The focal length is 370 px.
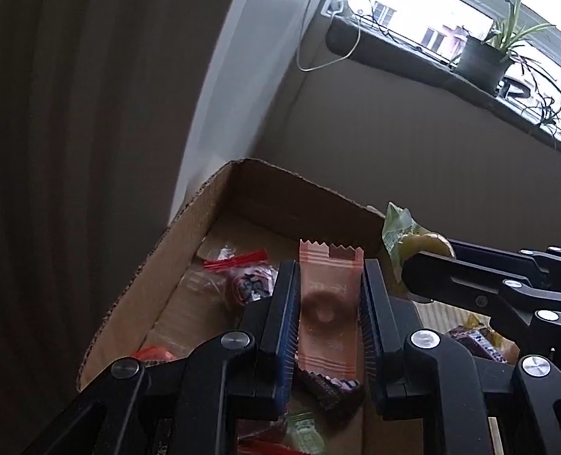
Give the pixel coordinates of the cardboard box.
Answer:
(217,209)

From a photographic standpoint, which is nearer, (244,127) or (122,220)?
(122,220)

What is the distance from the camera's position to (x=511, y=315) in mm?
99

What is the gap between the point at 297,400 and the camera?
0.721ft

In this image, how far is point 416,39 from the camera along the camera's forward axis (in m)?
1.301

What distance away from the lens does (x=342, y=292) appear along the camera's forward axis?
117mm

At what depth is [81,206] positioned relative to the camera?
22.4 cm

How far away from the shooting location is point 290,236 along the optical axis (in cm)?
35.5

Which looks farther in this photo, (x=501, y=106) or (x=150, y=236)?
(x=501, y=106)

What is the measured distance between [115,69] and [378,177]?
30.43 inches

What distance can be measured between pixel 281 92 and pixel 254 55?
1.678 feet

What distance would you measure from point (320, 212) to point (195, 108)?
7.48 inches

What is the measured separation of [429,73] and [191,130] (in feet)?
2.341

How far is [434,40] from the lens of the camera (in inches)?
50.29

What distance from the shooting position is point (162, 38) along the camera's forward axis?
152 millimetres

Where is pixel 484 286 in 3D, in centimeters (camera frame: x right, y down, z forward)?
(7.7, 2.5, 12.4)

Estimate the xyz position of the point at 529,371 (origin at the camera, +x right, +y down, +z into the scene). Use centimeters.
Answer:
(5.3, 3.4, 6.3)

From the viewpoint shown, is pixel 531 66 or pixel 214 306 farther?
pixel 531 66
